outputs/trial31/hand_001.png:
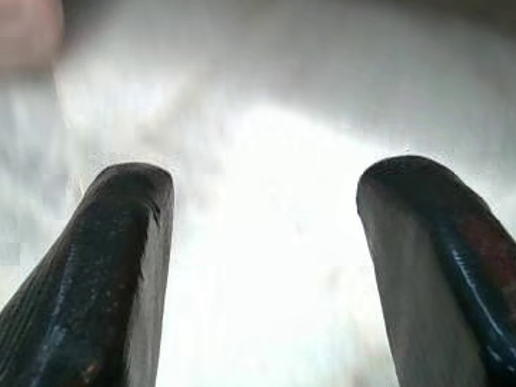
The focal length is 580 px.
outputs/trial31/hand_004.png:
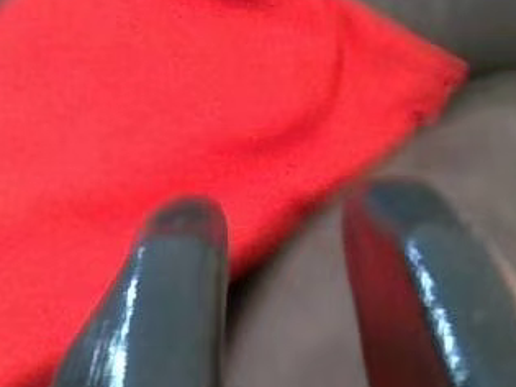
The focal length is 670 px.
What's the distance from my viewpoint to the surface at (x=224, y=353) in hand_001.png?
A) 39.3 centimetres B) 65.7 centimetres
B

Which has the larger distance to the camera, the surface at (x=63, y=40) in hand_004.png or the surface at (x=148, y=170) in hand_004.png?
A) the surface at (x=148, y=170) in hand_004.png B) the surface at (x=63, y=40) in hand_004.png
B

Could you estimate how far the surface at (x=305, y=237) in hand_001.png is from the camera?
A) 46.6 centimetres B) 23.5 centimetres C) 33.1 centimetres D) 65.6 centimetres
D

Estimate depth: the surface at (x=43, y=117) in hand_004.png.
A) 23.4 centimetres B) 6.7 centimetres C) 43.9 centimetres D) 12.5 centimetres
C

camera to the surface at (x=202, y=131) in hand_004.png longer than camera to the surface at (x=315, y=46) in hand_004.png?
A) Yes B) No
B

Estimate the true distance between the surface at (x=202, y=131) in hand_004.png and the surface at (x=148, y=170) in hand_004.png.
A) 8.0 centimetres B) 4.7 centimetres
B

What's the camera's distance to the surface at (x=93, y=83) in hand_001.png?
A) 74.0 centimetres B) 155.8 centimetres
A

